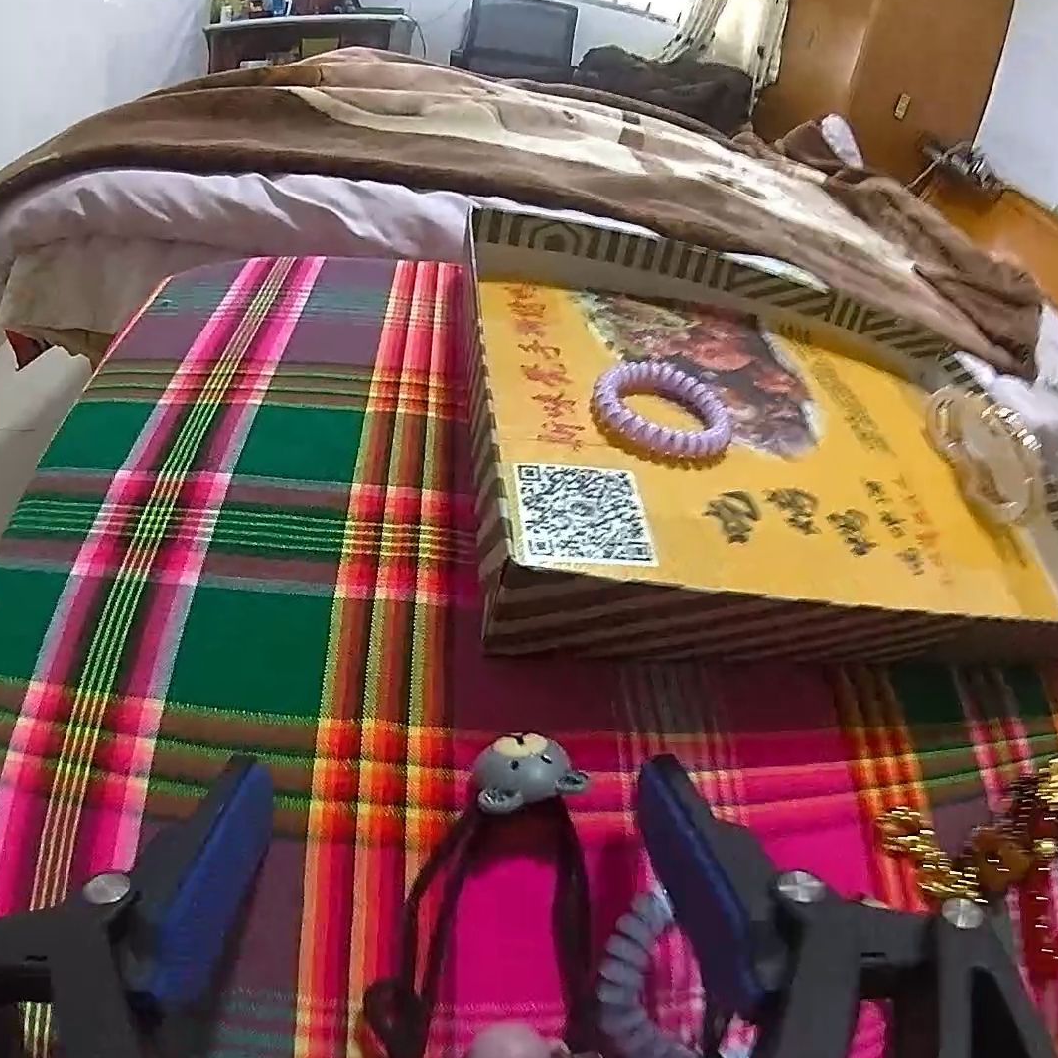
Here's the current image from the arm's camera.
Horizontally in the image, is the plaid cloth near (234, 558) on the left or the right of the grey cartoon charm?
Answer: Left.
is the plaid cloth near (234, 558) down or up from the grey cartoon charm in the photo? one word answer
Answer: Up.
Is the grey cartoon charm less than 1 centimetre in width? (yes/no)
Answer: No.
